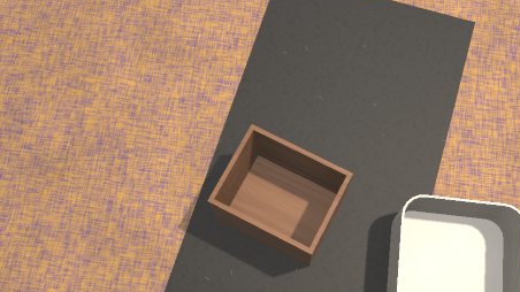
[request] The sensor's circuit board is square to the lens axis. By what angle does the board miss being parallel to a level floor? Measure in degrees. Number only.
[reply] 19
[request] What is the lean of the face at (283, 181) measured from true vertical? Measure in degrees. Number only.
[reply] 90
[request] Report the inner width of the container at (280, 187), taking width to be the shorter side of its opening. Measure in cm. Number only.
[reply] 6.7
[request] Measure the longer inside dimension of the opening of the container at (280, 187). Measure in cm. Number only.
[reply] 8.7
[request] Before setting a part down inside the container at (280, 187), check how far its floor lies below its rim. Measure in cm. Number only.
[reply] 6.8
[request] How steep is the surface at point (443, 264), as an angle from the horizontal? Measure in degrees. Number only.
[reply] 0
